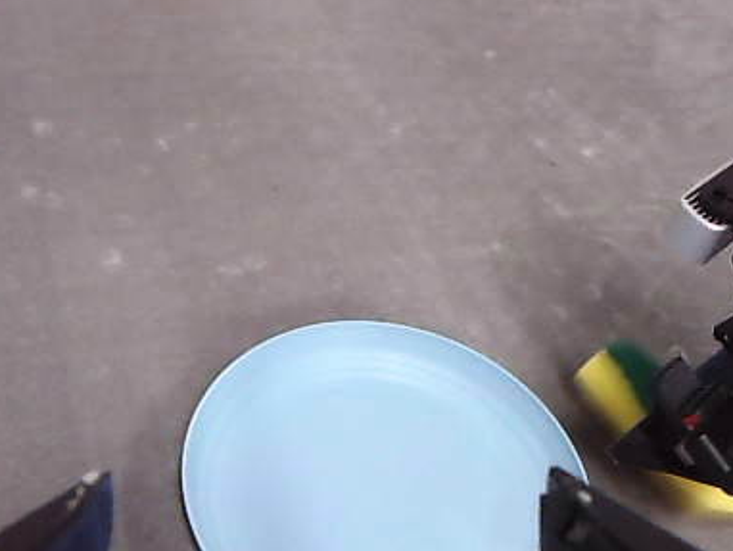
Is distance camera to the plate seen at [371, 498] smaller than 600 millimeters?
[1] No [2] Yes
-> 2
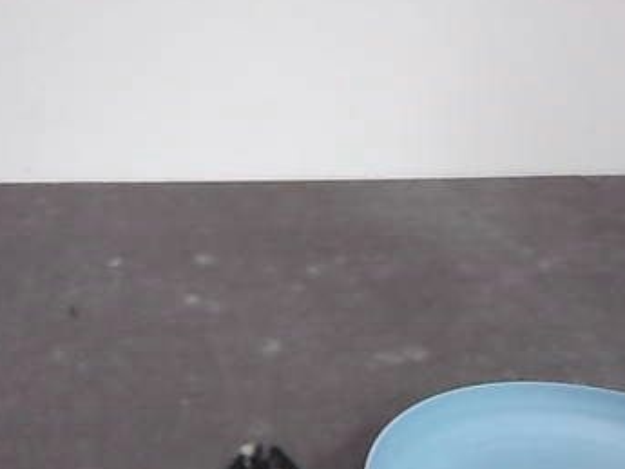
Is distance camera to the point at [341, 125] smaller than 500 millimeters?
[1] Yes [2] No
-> 2
